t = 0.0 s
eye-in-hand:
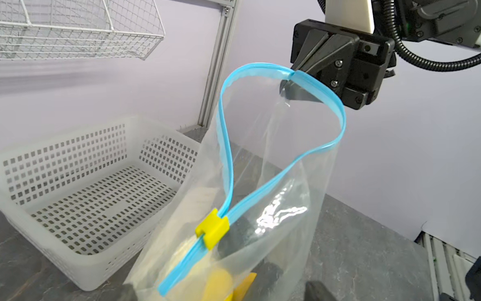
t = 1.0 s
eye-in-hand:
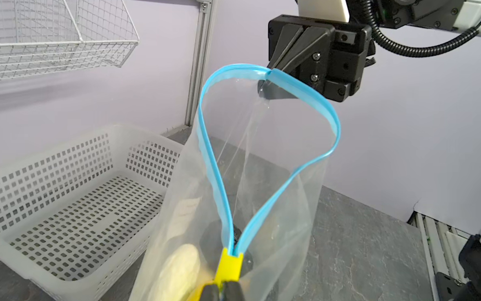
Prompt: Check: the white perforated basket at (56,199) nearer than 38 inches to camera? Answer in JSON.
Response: {"value": true}

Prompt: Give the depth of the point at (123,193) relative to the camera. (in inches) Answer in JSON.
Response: {"value_in": 22.0}

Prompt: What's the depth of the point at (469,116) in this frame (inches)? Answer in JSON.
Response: {"value_in": 27.4}

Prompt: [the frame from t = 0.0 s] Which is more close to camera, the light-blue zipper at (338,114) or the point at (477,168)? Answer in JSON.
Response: {"value": "light-blue zipper at (338,114)"}

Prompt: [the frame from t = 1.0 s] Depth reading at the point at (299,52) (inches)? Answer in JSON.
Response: {"value_in": 10.1}

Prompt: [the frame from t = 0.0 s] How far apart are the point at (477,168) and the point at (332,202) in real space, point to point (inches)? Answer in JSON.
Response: {"value_in": 13.3}

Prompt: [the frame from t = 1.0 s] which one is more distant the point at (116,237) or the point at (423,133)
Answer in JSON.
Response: {"value": "point at (423,133)"}

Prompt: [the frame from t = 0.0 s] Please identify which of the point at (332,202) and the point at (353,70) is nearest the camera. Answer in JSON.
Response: {"value": "point at (353,70)"}

